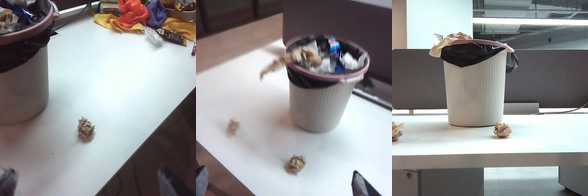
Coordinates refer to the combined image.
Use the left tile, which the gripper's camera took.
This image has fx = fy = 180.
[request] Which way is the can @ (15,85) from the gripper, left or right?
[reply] Left
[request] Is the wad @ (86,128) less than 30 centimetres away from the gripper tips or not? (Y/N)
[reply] N
